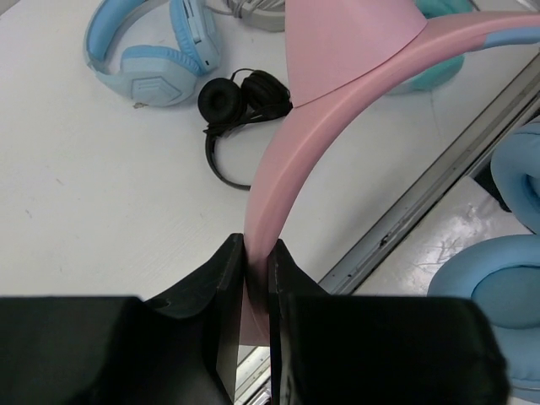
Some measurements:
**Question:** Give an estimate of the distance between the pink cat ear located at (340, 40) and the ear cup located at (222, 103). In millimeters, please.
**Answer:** 393 mm

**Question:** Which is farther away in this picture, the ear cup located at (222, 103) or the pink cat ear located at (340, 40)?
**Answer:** The ear cup

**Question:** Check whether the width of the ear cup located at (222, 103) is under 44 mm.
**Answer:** No

